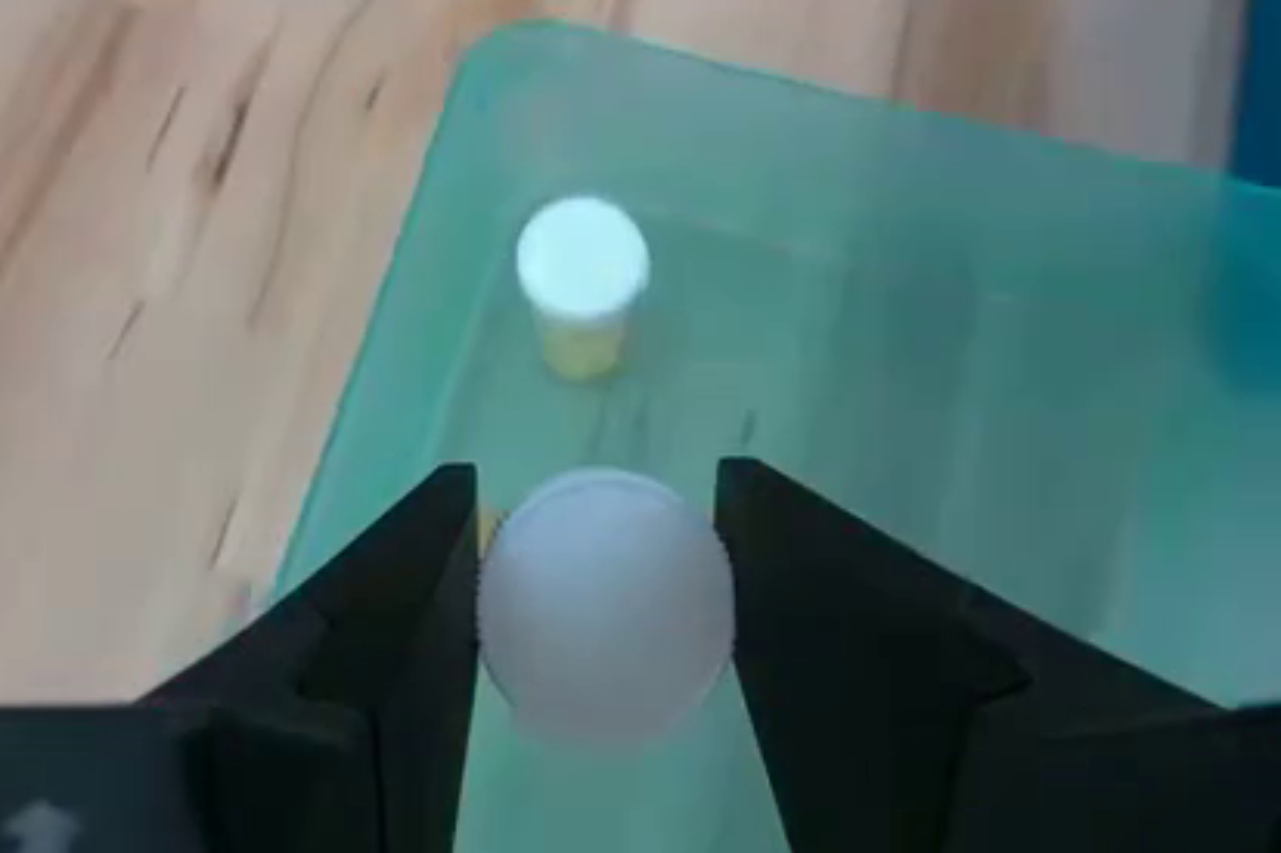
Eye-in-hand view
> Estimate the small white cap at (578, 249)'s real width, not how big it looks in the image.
It measures about 26mm.
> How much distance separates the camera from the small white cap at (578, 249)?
Its depth is about 205mm.
